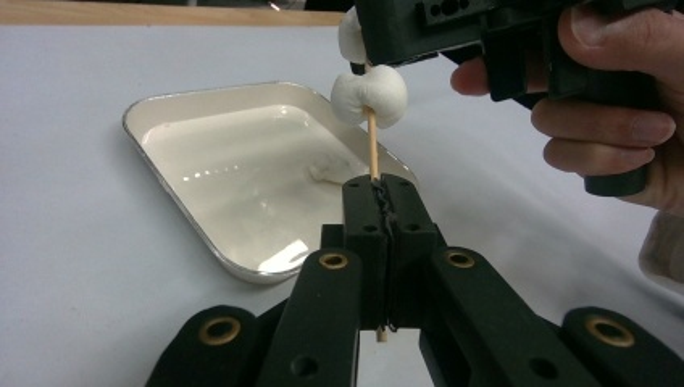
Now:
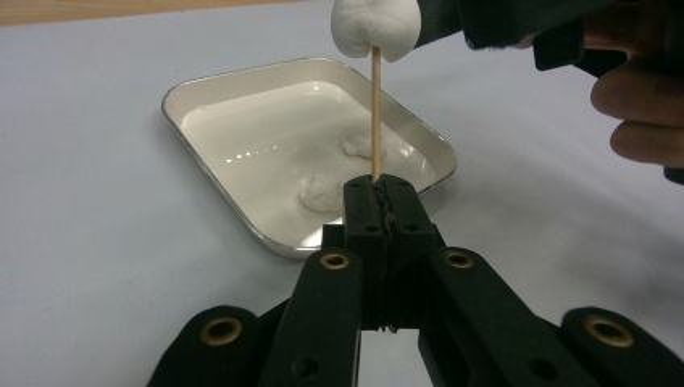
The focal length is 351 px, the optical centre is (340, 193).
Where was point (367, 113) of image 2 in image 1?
[333, 139]
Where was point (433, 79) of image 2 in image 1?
hidden
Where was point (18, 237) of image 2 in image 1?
out of view
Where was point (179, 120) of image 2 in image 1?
[141, 135]
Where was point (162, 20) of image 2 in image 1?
[126, 32]
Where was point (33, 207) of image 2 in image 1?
out of view
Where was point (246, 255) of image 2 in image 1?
[205, 279]
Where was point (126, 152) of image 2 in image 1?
[79, 166]
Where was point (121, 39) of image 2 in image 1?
[80, 48]
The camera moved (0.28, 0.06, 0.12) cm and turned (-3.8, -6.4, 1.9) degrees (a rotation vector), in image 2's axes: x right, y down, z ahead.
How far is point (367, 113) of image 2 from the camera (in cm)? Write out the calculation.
In image 1: (333, 139)
Lens distortion: small
With the camera's turn undone = (333, 139) rotated by (3.8, 6.4, -1.9) degrees = (370, 114)
Parallax in x = 370 - 367 = 3 px, too small to triangulate
Depth ≈ 27.3 cm
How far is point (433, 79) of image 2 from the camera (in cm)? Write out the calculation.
In image 1: hidden, so can't triangulate
Depth ≈ 34.3 cm
